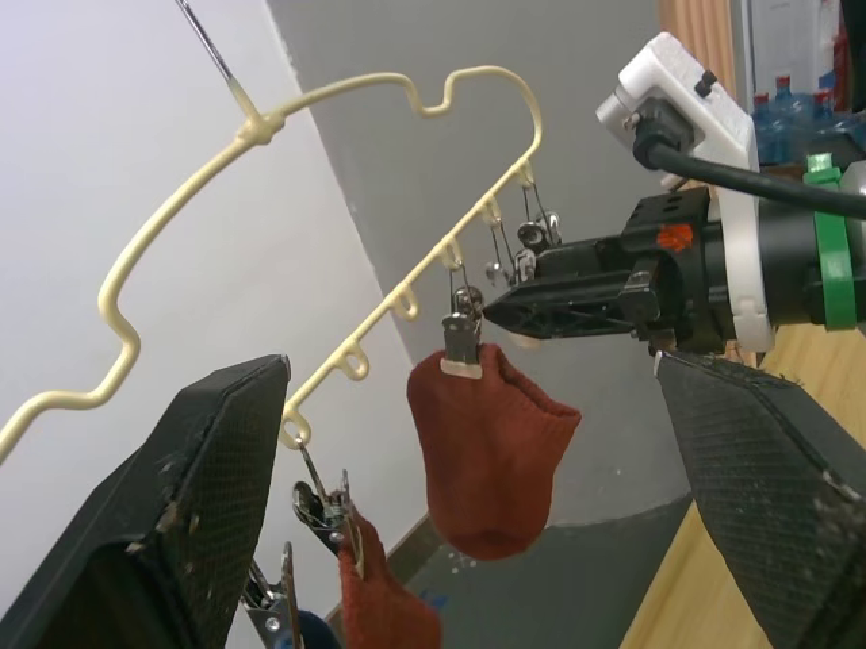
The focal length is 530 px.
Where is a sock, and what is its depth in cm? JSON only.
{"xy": [494, 436], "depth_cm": 25.1}
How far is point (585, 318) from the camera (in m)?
0.209
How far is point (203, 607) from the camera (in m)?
0.066
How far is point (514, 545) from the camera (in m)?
0.275
